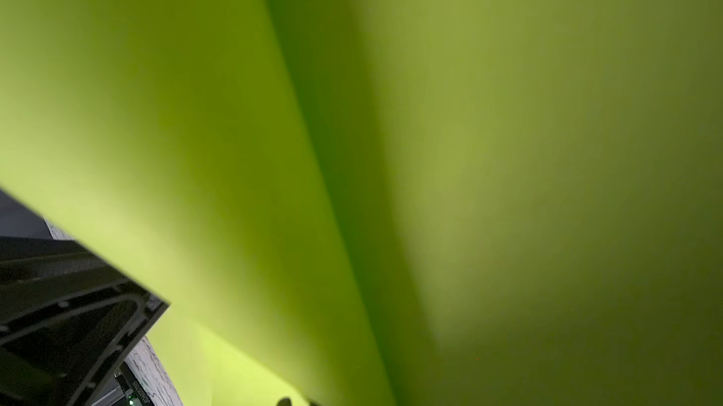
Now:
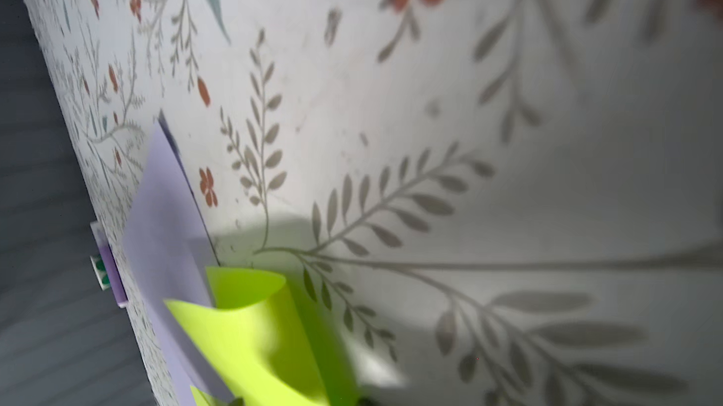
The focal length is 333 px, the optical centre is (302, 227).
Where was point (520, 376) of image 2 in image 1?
moved
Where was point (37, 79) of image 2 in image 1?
out of view
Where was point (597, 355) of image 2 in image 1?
moved
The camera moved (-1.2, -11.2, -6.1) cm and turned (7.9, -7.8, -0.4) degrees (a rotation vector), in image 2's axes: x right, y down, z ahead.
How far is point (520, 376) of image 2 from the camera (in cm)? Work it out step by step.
Match in image 1: it moved, so can't triangulate
Estimated depth: about 5.3 cm
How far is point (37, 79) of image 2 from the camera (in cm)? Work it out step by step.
Match in image 1: out of view, so can't triangulate
Estimated depth: about 50.7 cm
